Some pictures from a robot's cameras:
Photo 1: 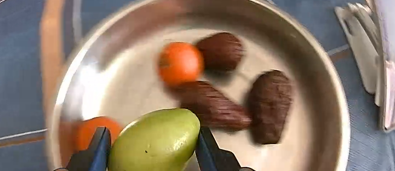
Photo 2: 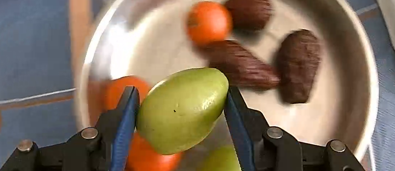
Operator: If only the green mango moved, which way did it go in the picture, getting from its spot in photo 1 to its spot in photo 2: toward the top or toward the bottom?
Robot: toward the top
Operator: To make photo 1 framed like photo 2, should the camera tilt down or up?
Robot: down
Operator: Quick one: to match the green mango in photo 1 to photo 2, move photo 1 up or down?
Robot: up
